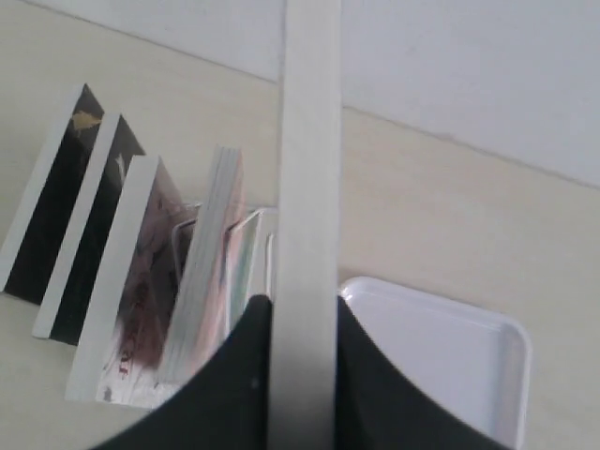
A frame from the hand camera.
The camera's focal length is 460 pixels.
Depth of the tray from the viewer, in cm?
about 44.7cm
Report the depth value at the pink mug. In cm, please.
There isn't a pink mug in this view.
